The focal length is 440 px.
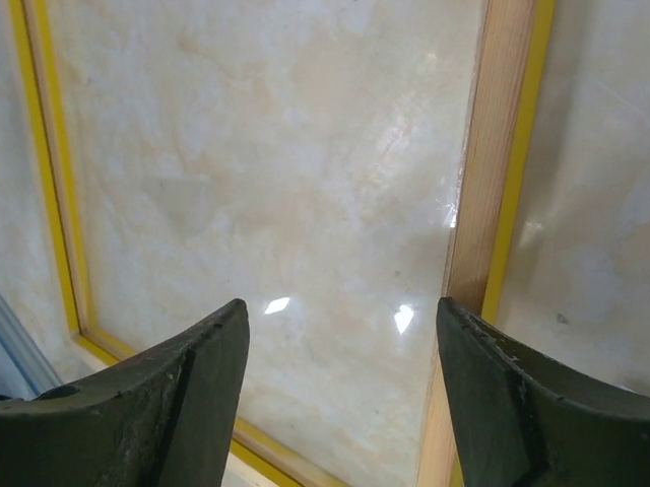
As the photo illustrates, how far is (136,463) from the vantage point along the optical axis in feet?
0.236

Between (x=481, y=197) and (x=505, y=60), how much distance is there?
0.137ft

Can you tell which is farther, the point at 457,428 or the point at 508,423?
the point at 457,428

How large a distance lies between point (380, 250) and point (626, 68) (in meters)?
0.104

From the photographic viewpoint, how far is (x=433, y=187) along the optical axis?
161 mm

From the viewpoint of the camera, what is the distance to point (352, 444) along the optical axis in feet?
0.729

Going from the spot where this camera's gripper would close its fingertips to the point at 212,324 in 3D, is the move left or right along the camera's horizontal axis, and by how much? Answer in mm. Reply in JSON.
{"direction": "left", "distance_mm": 35}

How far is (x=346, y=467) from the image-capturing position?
0.229 meters

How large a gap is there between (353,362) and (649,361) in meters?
0.119

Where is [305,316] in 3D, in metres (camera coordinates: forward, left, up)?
(0.220, 0.009, -0.036)

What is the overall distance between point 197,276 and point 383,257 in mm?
134

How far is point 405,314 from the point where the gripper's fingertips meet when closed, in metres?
0.045

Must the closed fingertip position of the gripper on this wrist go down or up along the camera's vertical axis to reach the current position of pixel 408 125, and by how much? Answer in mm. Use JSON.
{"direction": "up", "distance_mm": 65}

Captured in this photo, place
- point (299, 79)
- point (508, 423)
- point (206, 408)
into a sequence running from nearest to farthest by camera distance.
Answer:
point (508, 423) < point (206, 408) < point (299, 79)

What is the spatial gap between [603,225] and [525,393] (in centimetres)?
8.1

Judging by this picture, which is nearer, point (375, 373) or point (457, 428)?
point (457, 428)

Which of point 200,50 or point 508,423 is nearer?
point 508,423

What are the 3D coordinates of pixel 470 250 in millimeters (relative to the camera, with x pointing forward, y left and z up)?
(145, -49, -2)

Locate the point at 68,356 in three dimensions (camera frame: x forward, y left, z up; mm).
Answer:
(435, 246, -109)

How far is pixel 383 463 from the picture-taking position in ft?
0.696

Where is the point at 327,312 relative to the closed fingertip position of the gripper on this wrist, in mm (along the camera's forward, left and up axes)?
(62, 5, -12)

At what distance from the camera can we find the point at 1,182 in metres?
0.429

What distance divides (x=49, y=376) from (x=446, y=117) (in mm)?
507

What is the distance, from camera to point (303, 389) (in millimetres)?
235

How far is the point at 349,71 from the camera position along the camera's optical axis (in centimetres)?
17.1

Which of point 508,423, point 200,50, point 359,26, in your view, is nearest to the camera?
point 508,423

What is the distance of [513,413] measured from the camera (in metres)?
0.078
